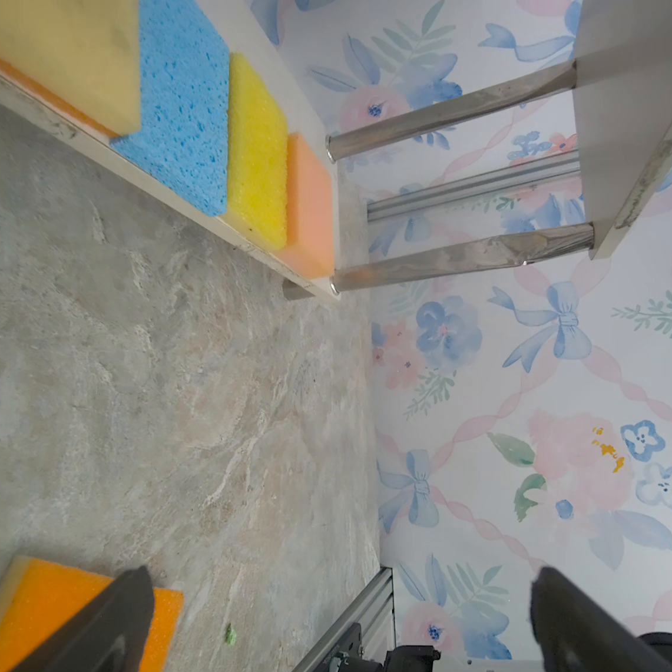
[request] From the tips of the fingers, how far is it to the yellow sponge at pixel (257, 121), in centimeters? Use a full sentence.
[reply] The yellow sponge at pixel (257, 121) is located 31.2 centimeters from the end effector's fingertips.
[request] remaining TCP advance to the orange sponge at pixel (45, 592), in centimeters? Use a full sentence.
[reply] The remaining forward travel before the fingers are even with the orange sponge at pixel (45, 592) is 7.3 centimeters.
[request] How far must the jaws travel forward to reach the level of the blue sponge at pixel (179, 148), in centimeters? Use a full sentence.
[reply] Ignoring sideways offset, the blue sponge at pixel (179, 148) is ahead of the fingertips along the tool axis by 19.8 centimeters.
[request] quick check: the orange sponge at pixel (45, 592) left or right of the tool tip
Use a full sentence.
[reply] For alignment with the orange sponge at pixel (45, 592), the direction of travel is left.
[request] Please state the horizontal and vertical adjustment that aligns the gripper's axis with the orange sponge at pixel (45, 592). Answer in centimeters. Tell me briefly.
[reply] You'd move 15.0 centimeters left and 10.2 centimeters down.
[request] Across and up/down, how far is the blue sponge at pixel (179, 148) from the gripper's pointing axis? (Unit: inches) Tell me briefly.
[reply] The gripper should go 3.6 inches left and 3.5 inches up.
